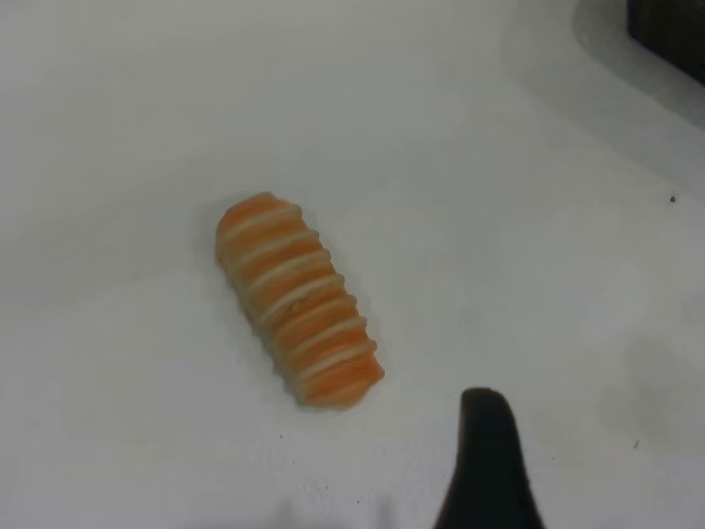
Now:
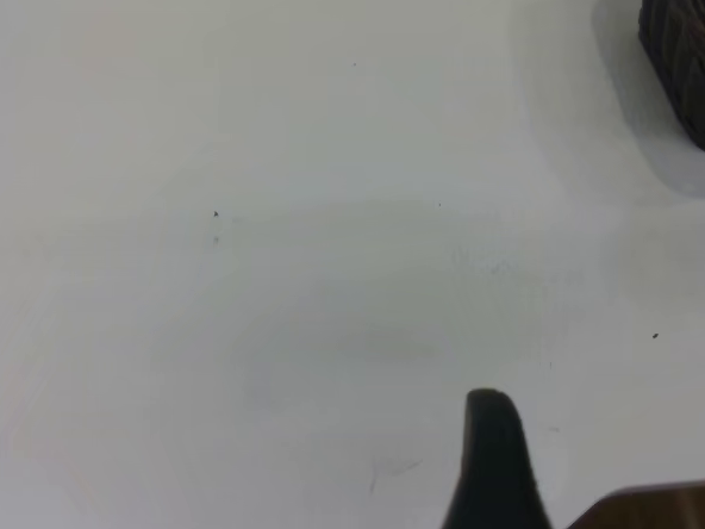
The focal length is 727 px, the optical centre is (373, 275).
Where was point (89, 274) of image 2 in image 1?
out of view
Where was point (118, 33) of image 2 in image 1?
out of view
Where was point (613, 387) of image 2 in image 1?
out of view
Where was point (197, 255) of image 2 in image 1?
out of view
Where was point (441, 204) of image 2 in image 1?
[281, 434]
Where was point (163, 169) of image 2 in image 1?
out of view
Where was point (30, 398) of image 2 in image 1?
out of view
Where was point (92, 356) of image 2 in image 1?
out of view
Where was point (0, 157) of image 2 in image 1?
out of view
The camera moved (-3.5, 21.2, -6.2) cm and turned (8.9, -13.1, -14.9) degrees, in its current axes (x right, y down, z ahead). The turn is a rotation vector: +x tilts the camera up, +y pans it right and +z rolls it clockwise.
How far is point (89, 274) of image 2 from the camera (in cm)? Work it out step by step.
In image 1: out of view, so can't triangulate
Depth by eye ≈ 47.7 cm
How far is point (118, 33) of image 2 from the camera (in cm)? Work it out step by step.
In image 1: out of view, so can't triangulate
Depth by eye ≈ 57.2 cm
